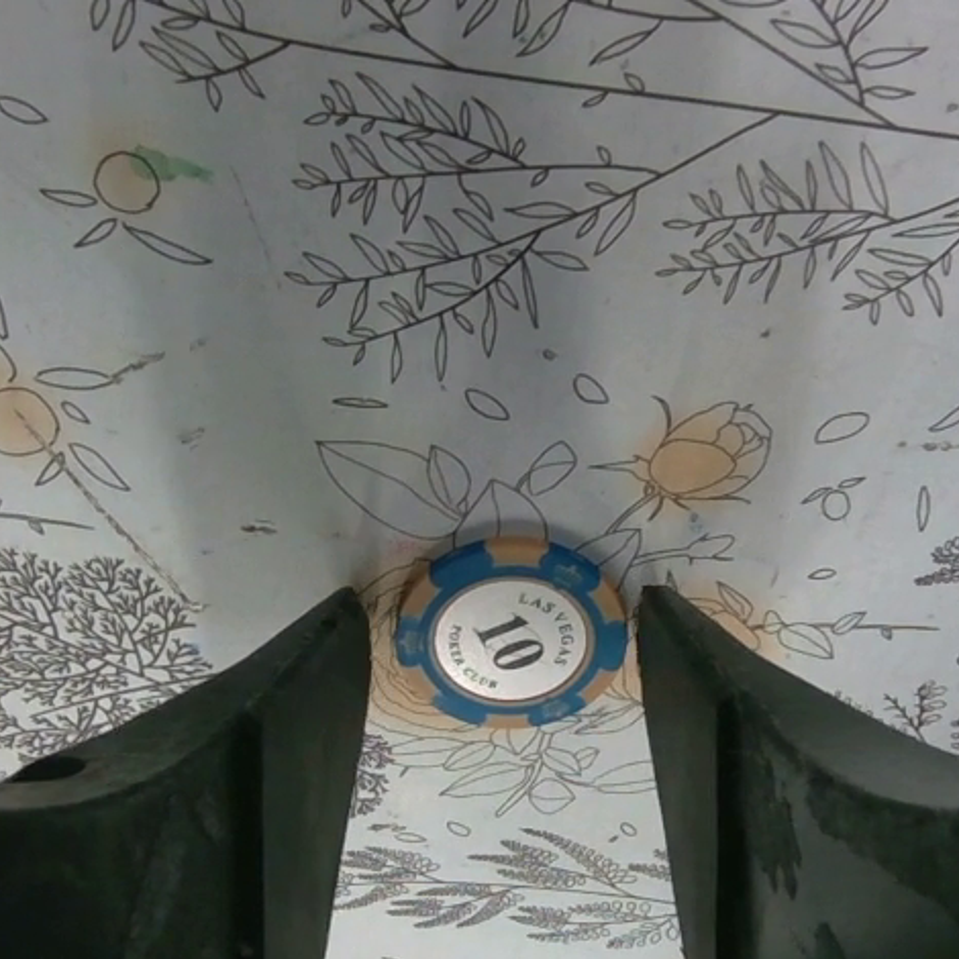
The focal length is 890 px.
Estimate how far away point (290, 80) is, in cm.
11.0
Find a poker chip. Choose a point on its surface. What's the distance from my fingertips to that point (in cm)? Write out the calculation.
Where the fingertips would meet: at (503, 608), depth: about 14.9 cm
Poker chip: at (509, 641), depth: about 15.0 cm
Ahead = object depth - fingertip depth = 15.0 - 14.9 = 0.1 cm
Right of the fingertips: about 0.1 cm
Down from the fingertips: about 0.6 cm
Distance = sqrt(ahead^2 + right^2 + down^2) = sqrt(0.1^2 + 0.1^2 + 0.6^2) = 0.6 cm
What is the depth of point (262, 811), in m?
0.088
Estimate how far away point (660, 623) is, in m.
0.131
